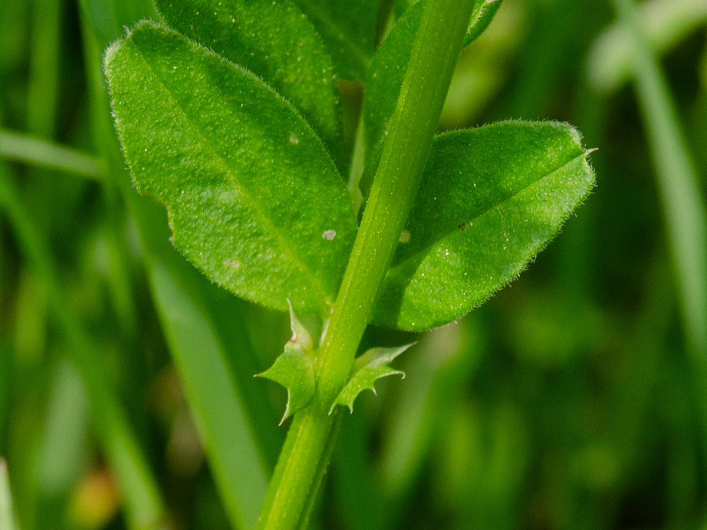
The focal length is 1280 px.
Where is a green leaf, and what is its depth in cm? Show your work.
Location: (230, 171)
Edge pixels: (126, 37), (332, 298)
Size in the image = sqrt((332 - 126)**2 + (298 - 37)**2) = 333 px
Real size ~ 2.1 cm
Depth = focal length * real size / size in the image = 1280 * 2.1 / 333 = 8.1 cm
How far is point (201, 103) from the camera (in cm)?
8.0
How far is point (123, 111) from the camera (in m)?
0.079
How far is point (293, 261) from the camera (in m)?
0.084
